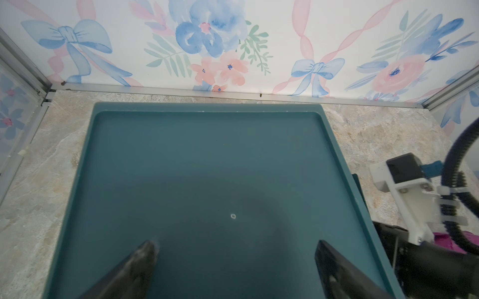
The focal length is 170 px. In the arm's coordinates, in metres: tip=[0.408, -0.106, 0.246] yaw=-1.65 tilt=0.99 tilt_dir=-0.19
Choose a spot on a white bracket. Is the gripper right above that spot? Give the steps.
White bracket: pixel (404, 187)
Spot straight below the gripper: (233, 247)
Offset right in the picture ≈ 0.202 m
Offset up in the picture ≈ 0.056 m
Picture right, in the arm's axes = (cos(yaw), sin(yaw)) = (cos(-1.65), sin(-1.65)) = (-0.079, -0.997)
Picture up, in the arm's axes = (-sin(yaw), cos(yaw)) = (0.997, -0.079)
Move = offset right * picture right + offset up * picture up = 0.202 * (-0.079, -0.997) + 0.056 * (0.997, -0.079) = (0.040, -0.206) m
Target = tip + move = (0.408, -0.106) + (0.040, -0.206) = (0.448, -0.312) m
Distance to move = sqrt(0.040^2 + (-0.206)^2) = 0.210 m
Lined up (within 0.02 m)? 0.210 >= 0.02, so no
